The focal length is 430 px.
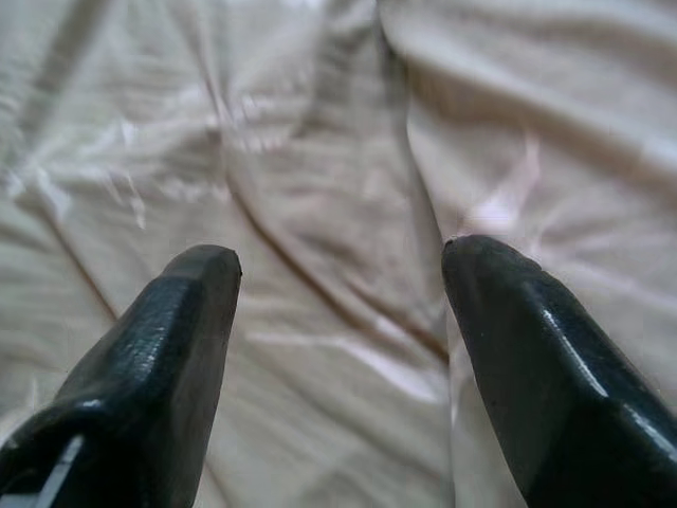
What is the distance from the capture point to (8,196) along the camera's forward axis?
1.037 feet

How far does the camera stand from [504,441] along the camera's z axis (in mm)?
78

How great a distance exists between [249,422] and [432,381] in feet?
0.354

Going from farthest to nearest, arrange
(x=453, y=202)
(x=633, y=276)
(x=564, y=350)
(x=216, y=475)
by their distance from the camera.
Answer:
(x=216, y=475)
(x=453, y=202)
(x=633, y=276)
(x=564, y=350)

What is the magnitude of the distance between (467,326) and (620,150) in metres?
0.113

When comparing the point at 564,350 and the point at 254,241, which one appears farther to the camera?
the point at 254,241

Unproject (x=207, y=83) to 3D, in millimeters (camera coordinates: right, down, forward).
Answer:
(-99, -128, 326)

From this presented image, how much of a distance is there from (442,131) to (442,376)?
13.3 centimetres

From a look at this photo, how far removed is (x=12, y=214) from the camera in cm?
31.0

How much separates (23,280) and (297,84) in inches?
9.37

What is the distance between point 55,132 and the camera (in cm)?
33.0

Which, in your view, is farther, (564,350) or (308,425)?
(308,425)

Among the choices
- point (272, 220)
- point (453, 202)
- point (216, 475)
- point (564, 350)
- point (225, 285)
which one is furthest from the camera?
point (272, 220)

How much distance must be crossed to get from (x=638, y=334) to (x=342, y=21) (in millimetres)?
290

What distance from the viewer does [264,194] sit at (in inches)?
11.33

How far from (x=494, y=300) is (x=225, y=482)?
218 millimetres

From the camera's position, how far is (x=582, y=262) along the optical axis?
0.502 ft

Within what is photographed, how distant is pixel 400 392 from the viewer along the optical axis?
23.7 cm

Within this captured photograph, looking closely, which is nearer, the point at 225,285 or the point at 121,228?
the point at 225,285

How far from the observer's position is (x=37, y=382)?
0.896 feet

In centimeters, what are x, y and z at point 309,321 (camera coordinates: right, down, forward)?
(-1.7, 4.4, 26.1)

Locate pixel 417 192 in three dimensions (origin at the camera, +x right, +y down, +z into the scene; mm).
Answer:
(51, -36, 269)

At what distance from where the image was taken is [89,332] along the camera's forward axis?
0.278 meters
